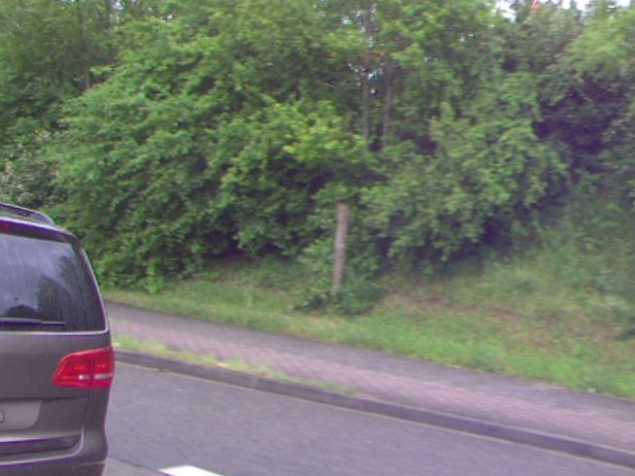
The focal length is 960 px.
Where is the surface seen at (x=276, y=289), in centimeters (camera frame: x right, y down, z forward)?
(-69, 92, 1831)

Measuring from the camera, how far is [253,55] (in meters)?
19.5

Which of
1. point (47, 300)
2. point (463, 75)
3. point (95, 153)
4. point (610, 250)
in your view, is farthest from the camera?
point (95, 153)

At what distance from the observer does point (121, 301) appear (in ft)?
16.2

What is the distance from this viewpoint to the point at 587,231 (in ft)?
52.0

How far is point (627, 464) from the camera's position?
798 cm

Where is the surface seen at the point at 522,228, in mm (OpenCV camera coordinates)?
(3357, -166, 15588)

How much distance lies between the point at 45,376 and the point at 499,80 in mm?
13940

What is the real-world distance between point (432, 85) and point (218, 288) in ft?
17.4

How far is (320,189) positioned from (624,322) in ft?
25.0

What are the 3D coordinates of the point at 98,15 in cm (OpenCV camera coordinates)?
(-442, -449, 2208)

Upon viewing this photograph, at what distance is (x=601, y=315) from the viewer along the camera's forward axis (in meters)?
13.9

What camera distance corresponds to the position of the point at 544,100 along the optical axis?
56.8 ft

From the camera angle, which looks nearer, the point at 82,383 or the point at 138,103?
the point at 82,383

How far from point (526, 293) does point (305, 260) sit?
188 inches

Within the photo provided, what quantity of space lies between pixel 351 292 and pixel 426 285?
127cm

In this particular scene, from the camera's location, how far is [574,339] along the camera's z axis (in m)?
13.7

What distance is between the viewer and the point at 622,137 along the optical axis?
1666cm

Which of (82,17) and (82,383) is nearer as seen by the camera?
(82,383)

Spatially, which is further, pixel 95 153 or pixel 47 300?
pixel 95 153

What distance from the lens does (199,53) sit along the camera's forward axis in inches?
712

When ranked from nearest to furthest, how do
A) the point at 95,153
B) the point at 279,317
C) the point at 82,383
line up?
the point at 82,383 < the point at 279,317 < the point at 95,153

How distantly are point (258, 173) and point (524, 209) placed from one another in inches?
204
